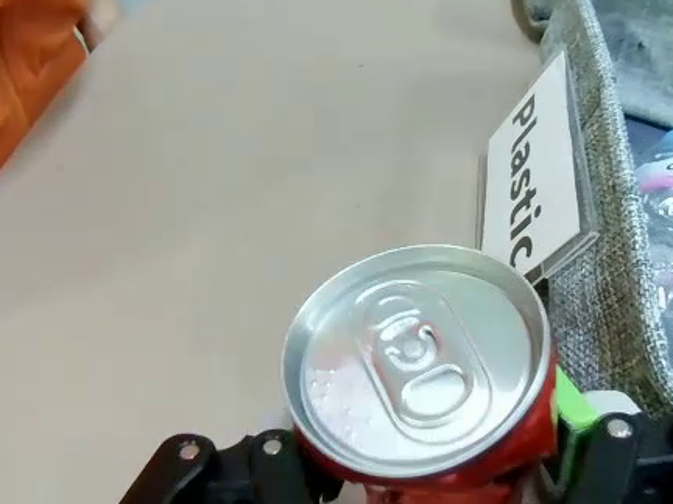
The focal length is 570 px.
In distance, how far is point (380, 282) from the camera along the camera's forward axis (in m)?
0.122

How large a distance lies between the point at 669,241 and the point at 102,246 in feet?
0.879

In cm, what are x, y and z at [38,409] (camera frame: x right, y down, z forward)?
(-13.2, 7.2, 22.1)

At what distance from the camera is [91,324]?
0.248m

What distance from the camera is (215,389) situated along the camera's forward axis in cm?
23.1

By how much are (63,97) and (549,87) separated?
314 millimetres

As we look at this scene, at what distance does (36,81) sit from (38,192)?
95mm

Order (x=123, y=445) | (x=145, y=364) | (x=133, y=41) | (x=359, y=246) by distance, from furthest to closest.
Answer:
(x=133, y=41), (x=359, y=246), (x=145, y=364), (x=123, y=445)

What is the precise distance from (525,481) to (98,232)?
24.6cm

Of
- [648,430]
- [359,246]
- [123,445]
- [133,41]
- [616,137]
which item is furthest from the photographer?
[133,41]

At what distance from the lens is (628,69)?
1.045 feet

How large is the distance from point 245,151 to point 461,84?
0.149 meters

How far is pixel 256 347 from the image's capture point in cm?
24.3

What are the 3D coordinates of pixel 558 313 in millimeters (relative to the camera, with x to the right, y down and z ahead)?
(77, 22, 186)

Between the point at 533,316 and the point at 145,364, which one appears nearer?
the point at 533,316

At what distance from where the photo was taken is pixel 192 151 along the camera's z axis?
1.036 ft

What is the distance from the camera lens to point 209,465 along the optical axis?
0.101 meters

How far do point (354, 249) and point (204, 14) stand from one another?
0.844 feet

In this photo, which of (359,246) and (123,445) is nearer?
(123,445)

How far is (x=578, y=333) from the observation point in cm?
17.1

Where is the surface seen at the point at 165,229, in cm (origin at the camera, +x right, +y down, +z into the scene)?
(-8.8, -1.1, 28.2)

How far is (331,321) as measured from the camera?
118 millimetres

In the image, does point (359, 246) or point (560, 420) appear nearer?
point (560, 420)
